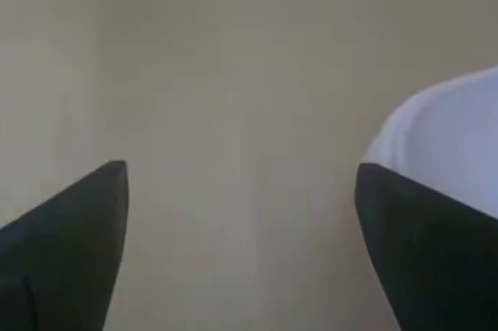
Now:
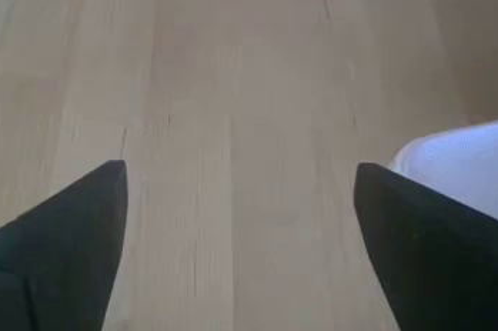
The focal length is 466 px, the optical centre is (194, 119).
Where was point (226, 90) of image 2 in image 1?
[220, 41]
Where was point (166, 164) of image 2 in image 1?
[131, 181]
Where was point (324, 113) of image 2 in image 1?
[390, 56]
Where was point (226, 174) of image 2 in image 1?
[236, 186]
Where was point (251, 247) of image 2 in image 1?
[298, 318]
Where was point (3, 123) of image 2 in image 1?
out of view
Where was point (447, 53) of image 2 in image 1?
out of view
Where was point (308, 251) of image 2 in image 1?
hidden
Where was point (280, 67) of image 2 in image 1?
out of view
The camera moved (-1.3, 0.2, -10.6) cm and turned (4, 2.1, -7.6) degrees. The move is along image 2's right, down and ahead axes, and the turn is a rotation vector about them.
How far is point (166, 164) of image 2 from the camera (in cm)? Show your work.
Same point in image 1: (131, 181)
Lens distortion: small
Corrected for the turn = (131, 181) rotated by (-4, -2.1, 7.6) degrees = (103, 205)
Parallax in x = 103 - 166 = -63 px
Pixels from centre = 103 - 194 = -91 px
Depth = (focal length * move right - pixels from centre * move ahead) / parallax = (466 * (-1.3) - (-91) * (-10.6)) / (-63) = (-605.8 - 964.6) / (-63) = -1570.4 / (-63) = 24.9 cm
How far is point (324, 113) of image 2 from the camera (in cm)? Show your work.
Same point in image 1: (390, 56)
Lens distortion: small
Corrected for the turn = (390, 56) rotated by (-4, -2.1, 7.6) degrees = (374, 114)
Parallax in x = 374 - 324 = 50 px
Pixels from centre = 374 - 194 = 180 px
Depth = (focal length * move right - pixels from centre * move ahead) / parallax = (466 * (-1.3) - 180 * (-10.6)) / 50 = (-605.8 - (-1908)) / 50 = 1302.2 / 50 = 26.0 cm
